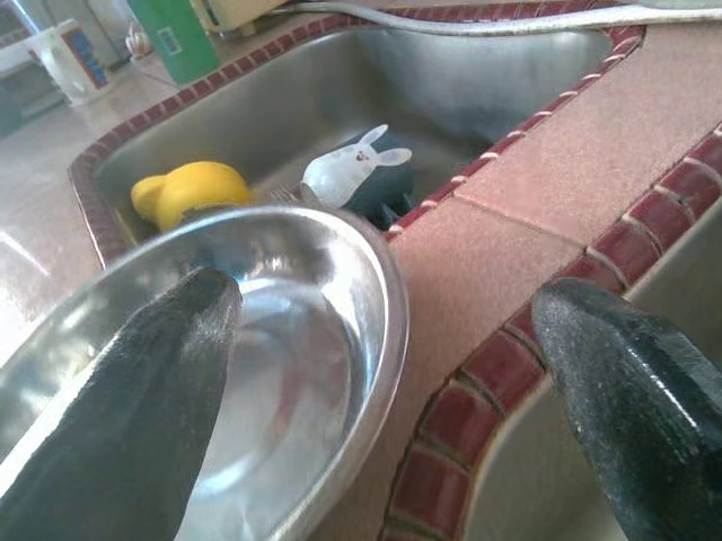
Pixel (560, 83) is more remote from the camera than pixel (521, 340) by one hundred eighty-eight millimetres.
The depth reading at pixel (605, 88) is two hundred thirteen millimetres.
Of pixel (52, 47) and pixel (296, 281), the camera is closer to pixel (296, 281).
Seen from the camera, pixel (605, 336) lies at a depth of seventy-five millimetres.
